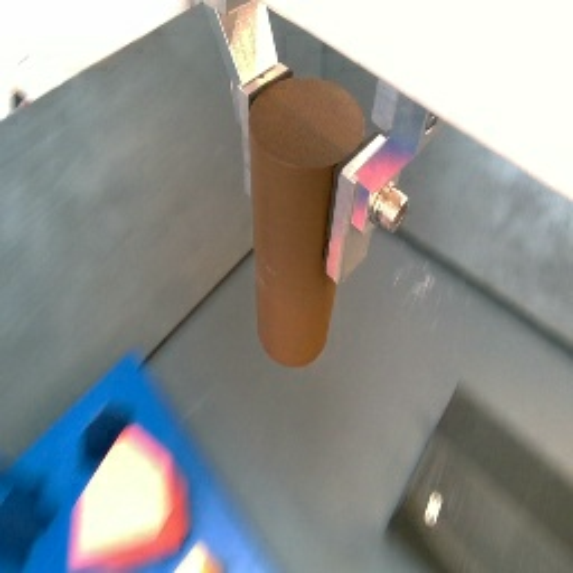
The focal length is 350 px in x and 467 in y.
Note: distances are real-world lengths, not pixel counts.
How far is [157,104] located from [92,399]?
0.231 meters

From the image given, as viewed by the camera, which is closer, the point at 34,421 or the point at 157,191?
the point at 34,421

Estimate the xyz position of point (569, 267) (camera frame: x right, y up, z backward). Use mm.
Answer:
(276, 15, -330)

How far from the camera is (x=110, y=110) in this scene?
0.344m

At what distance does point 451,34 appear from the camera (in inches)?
2.57

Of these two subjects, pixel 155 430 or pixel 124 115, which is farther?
pixel 124 115

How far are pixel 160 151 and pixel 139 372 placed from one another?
17.6 cm

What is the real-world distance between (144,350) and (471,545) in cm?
32.2

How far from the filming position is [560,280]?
0.338m

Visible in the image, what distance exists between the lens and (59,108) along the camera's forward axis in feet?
1.053

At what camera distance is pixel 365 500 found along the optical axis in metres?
0.296

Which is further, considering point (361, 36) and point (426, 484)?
point (426, 484)

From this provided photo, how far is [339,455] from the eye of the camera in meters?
0.315

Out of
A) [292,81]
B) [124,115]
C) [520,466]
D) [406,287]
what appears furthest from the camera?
[406,287]

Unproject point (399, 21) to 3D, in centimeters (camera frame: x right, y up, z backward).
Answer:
(2.4, 4.1, -7.0)

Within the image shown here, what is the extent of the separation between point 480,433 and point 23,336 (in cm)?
40.0

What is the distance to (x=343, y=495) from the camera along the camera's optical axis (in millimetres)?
299

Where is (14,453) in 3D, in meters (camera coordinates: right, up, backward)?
(-0.236, -0.110, -0.309)

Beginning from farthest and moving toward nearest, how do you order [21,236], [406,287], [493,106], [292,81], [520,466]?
[406,287] > [21,236] > [520,466] > [292,81] > [493,106]

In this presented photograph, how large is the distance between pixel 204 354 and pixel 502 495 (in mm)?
286

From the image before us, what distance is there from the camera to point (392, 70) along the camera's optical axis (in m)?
0.073

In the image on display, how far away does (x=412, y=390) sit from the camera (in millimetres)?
339

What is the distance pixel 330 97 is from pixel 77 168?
0.290 m
